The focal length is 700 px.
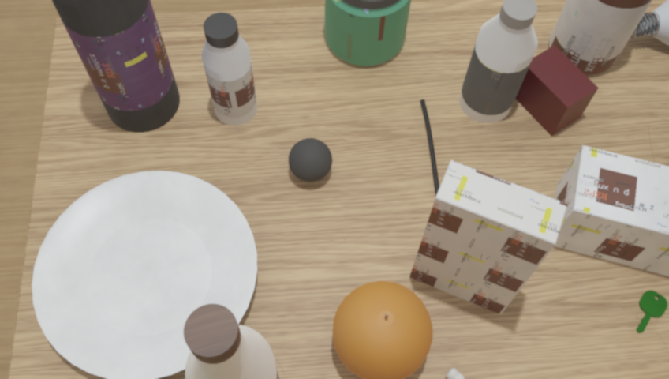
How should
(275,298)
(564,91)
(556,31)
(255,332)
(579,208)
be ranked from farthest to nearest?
(556,31)
(564,91)
(275,298)
(579,208)
(255,332)

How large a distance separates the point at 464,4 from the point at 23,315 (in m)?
0.563

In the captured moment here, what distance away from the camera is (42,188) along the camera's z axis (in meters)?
0.681

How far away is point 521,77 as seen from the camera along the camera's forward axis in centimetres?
66.5

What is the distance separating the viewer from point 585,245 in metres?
0.644

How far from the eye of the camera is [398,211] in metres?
0.676

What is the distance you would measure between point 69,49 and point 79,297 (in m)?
0.288

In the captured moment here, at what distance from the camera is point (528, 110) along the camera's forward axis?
72.9 cm

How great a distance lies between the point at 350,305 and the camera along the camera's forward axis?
564 mm

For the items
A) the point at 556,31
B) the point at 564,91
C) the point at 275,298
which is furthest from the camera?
the point at 556,31

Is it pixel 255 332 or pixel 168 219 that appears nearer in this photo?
pixel 255 332

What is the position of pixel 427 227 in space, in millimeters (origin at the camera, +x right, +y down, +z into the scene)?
(72, 29, 543)

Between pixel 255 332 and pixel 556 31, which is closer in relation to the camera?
pixel 255 332

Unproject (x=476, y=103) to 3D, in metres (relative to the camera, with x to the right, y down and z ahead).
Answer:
(0.142, -0.087, 0.701)

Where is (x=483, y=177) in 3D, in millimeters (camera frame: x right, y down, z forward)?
(108, -9, 506)

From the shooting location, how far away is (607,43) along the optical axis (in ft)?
2.297

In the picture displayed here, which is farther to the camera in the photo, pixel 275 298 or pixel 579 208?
pixel 275 298

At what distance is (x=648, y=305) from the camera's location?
0.634m

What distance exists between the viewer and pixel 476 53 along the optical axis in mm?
655

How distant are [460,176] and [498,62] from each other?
0.586 ft

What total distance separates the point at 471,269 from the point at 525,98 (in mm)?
233

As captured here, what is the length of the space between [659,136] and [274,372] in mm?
484

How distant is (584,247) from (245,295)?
315mm
